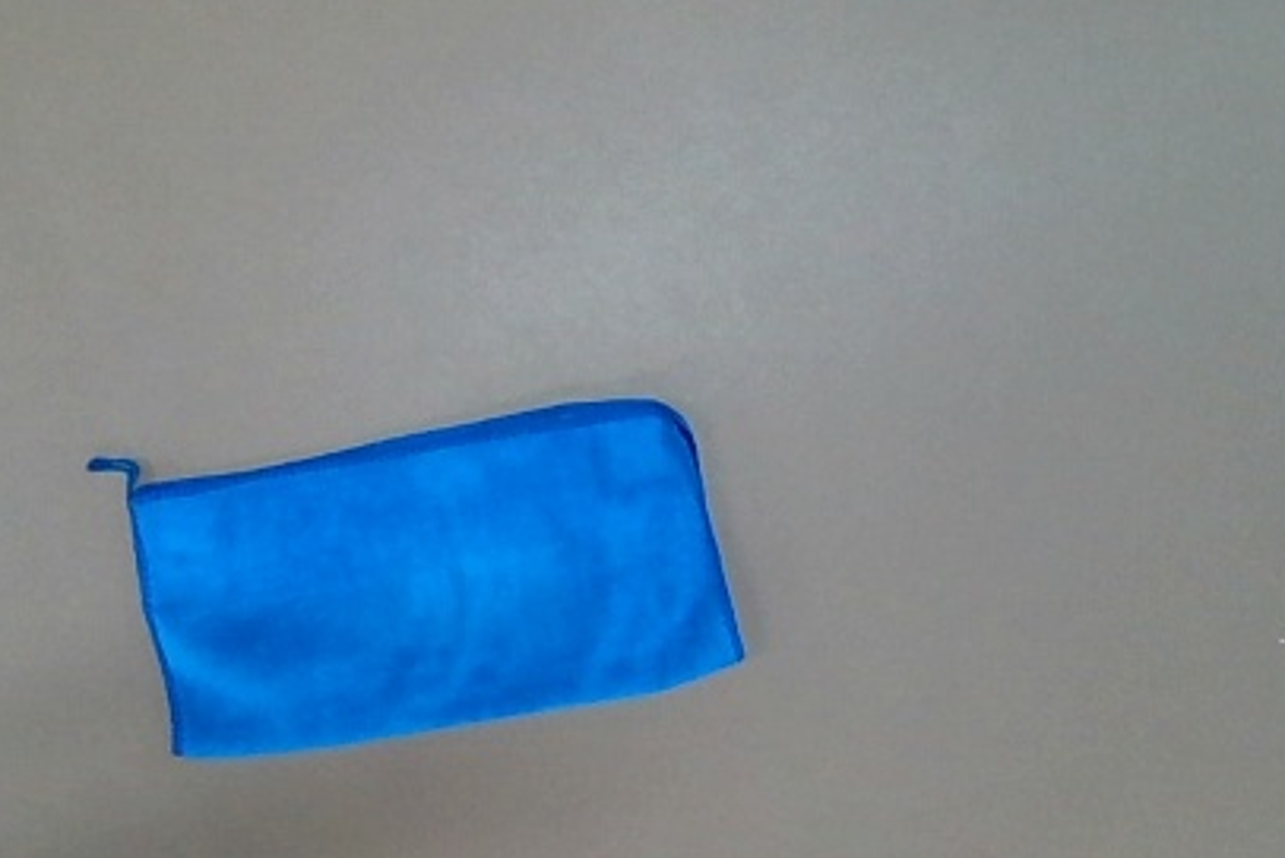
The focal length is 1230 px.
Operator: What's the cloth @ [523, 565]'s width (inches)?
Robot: roughly 5.9 inches
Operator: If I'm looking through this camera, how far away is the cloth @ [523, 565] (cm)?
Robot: roughly 62.7 centimetres
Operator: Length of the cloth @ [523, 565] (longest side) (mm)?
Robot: roughly 296 millimetres
